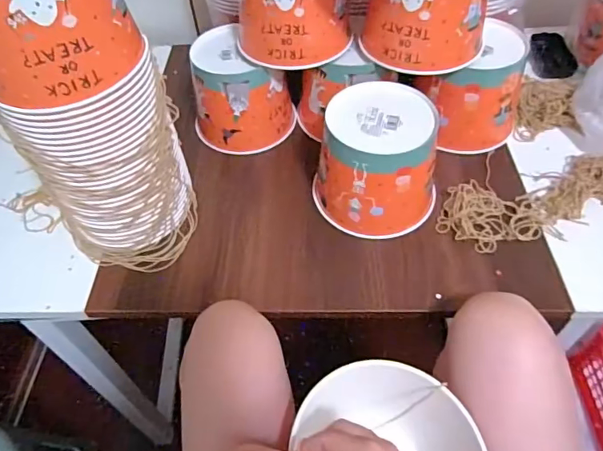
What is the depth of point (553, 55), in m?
0.783
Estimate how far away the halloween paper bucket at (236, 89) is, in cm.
71.4
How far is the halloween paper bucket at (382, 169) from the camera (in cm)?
59.9
